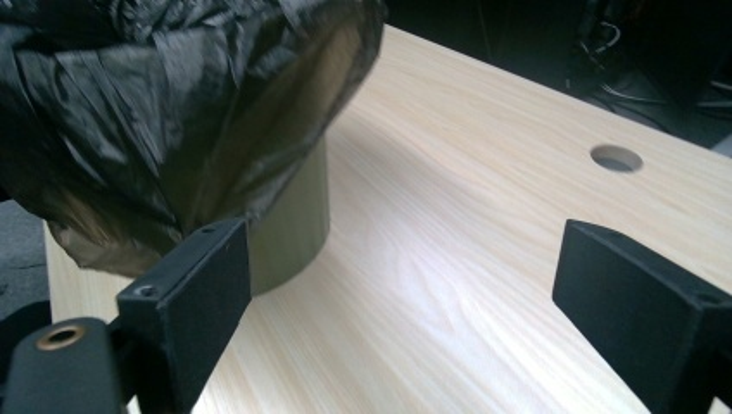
<question>depth from camera for pixel (x=80, y=37)</question>
<answer>Maybe 9 in.</answer>
<question>Next: pixel (x=608, y=30) or the round bin at (x=297, y=219), which is closer to the camera?</question>
<answer>The round bin at (x=297, y=219) is nearer the lens.</answer>
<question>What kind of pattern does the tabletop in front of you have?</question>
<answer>Light wood grain</answer>
<question>What depth does the camera see pixel (x=249, y=116) at?</question>
<answer>6 in, roughly.</answer>
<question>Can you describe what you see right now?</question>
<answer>A round bin lined with a black plastic bag stands on a pale wooden table with a round hole in it, with dark gripper fingers at the left and right and some cables in the dark background.</answer>
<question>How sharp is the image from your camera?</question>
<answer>The image is somewhat soft and grainy, without crisp detail.</answer>
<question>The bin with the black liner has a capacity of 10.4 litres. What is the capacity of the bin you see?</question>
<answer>The bin has a capacity of 10.4 litres.</answer>
